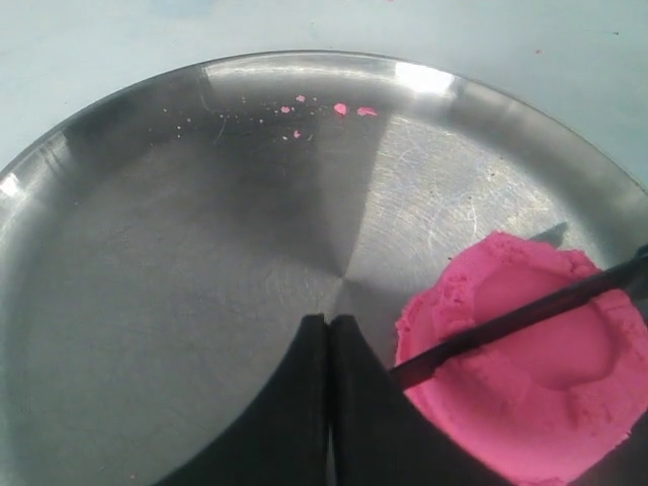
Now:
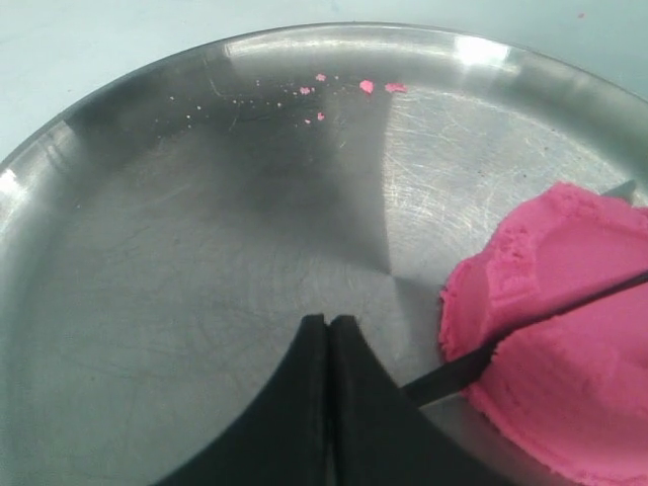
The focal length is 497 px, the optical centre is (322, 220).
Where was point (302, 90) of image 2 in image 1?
[283, 109]
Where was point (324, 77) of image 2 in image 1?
[304, 98]
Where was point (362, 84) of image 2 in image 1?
[337, 107]
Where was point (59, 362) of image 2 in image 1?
[51, 336]
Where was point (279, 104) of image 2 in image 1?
[261, 121]
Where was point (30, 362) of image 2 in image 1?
[27, 334]
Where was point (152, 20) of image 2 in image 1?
[152, 35]
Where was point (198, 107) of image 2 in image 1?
[188, 120]
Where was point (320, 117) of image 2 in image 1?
[296, 135]
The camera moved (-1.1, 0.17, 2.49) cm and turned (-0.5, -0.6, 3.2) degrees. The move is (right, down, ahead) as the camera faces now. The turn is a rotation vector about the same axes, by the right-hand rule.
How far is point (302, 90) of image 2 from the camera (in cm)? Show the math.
Match in image 1: (283, 109)
Lens distortion: small
With the camera's turn undone = (283, 109) rotated by (0.5, 0.6, -3.2) degrees = (282, 107)
Parallax in x = 282 - 302 = -20 px
Pixels from centre = 282 - 322 = -40 px
Depth = (focal length * move right - pixels from centre * move ahead) / parallax = (497 * (-1.1) - (-40) * 2.49) / (-20) = (-546.7 - (-99.6)) / (-20) = -447.1 / (-20) = 22.4 cm
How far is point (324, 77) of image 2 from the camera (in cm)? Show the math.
Match in image 1: (304, 98)
Lens distortion: small
With the camera's turn undone = (304, 98) rotated by (0.5, 0.6, -3.2) degrees = (302, 94)
Parallax in x = 302 - 324 = -22 px
Pixels from centre = 302 - 322 = -20 px
Depth = (focal length * move right - pixels from centre * move ahead) / parallax = (497 * (-1.1) - (-20) * 2.49) / (-22) = (-546.7 - (-49.8)) / (-22) = -496.9 / (-22) = 22.6 cm
